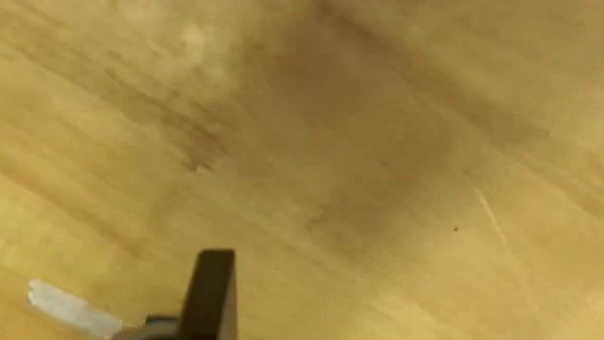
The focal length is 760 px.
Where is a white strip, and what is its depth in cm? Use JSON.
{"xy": [57, 302], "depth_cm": 31.6}
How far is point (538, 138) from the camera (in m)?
0.305
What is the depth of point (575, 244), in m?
0.323
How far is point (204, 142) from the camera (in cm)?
29.4
